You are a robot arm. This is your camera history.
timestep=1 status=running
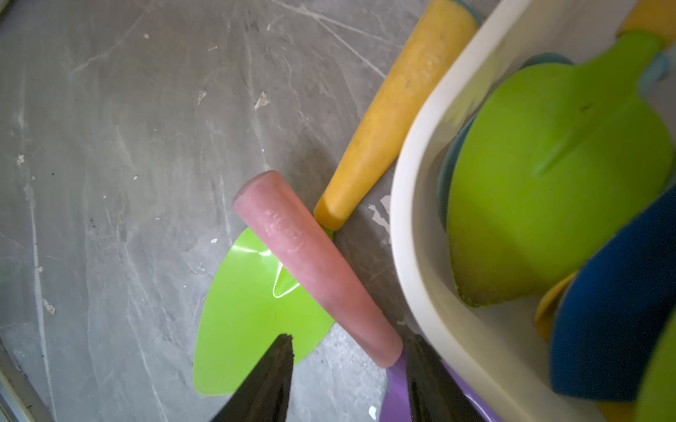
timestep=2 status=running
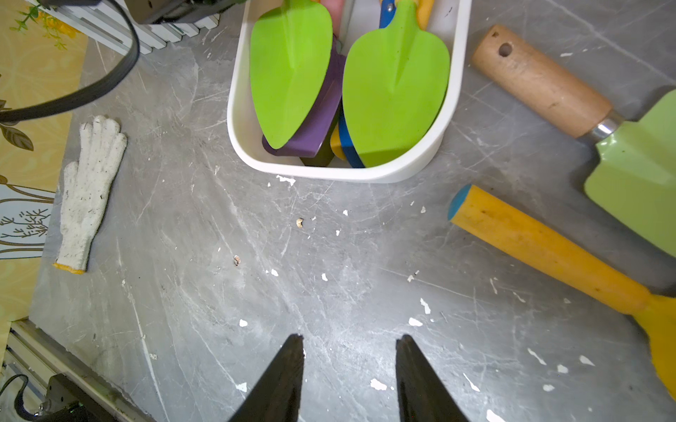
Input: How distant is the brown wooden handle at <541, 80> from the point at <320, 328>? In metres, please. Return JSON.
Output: {"result_m": 0.22}
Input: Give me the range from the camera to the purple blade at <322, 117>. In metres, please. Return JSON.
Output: {"result_m": 0.18}
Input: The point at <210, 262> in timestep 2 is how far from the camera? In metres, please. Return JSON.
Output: {"result_m": 0.26}
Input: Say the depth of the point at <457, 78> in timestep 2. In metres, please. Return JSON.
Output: {"result_m": 0.12}
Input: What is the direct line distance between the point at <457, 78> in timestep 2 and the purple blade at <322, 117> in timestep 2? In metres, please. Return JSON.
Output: {"result_m": 0.09}
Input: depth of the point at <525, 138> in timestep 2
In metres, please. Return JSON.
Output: {"result_m": 0.16}
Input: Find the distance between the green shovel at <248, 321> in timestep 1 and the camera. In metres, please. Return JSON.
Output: {"result_m": 0.15}
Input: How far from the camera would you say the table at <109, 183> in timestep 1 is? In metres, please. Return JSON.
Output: {"result_m": 0.17}
